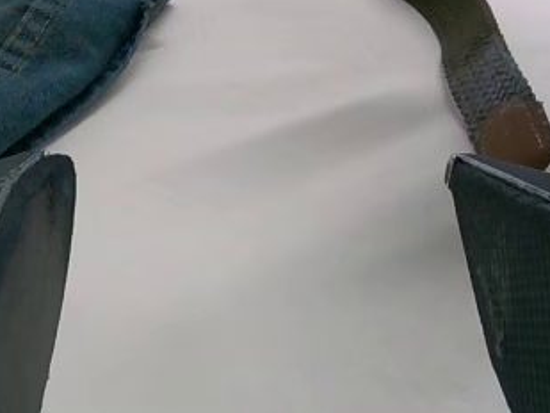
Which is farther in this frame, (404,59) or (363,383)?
(404,59)

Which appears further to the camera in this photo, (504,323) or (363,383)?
(363,383)

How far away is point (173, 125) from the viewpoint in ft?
0.881

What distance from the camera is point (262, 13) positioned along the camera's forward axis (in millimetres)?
354

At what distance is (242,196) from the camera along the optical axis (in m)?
0.242

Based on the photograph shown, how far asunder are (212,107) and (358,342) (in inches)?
4.73

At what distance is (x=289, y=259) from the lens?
0.732 feet

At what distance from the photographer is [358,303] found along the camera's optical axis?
8.47 inches

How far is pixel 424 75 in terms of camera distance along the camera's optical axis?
33.5 cm

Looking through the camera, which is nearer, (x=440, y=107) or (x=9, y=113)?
(x=9, y=113)

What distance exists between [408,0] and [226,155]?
0.188m

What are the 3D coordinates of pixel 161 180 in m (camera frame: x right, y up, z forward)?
(-0.040, 0.009, 0.242)

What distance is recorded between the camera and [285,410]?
0.598 feet

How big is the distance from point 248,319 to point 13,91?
0.387 feet

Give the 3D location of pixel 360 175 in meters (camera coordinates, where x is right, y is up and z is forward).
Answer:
(0.031, 0.012, 0.265)

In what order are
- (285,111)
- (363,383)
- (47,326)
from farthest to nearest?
1. (285,111)
2. (363,383)
3. (47,326)

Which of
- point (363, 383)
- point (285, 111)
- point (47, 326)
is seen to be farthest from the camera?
point (285, 111)

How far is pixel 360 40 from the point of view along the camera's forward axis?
1.150 ft

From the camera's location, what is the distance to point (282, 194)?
24.7cm

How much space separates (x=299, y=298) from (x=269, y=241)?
0.025m

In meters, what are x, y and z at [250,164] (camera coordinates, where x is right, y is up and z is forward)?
(-0.010, 0.015, 0.258)
